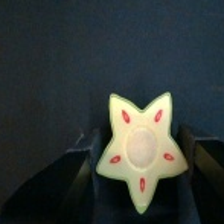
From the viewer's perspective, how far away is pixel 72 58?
15.4 cm

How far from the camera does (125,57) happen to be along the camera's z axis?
6.10 inches

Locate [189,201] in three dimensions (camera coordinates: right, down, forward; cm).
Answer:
(4.9, 4.2, 14.7)

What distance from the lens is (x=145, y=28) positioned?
157mm

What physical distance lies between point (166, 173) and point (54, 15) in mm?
102

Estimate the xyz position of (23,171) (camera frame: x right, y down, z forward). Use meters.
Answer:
(-0.053, 0.027, 0.146)

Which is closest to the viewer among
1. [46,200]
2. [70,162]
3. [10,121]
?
[46,200]

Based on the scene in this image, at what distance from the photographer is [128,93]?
15.2 cm

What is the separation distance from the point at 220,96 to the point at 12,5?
14.2 cm

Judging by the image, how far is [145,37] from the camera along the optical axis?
156mm

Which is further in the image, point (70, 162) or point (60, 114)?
point (60, 114)

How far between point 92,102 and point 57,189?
7.2 centimetres

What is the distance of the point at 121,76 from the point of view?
153 millimetres

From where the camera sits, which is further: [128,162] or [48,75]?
[48,75]

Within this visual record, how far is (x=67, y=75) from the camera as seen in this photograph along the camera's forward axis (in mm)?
153

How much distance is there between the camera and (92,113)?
150 mm

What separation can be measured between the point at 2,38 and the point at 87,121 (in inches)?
2.63

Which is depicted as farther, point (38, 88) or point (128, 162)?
point (38, 88)

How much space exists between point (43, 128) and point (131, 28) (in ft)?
0.243

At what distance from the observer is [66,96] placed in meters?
0.151

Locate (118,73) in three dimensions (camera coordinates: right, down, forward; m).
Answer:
(0.004, -0.018, 0.154)

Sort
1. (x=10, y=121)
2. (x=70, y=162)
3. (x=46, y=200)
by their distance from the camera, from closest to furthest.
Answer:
(x=46, y=200) → (x=70, y=162) → (x=10, y=121)

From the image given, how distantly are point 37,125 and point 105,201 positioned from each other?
0.054m
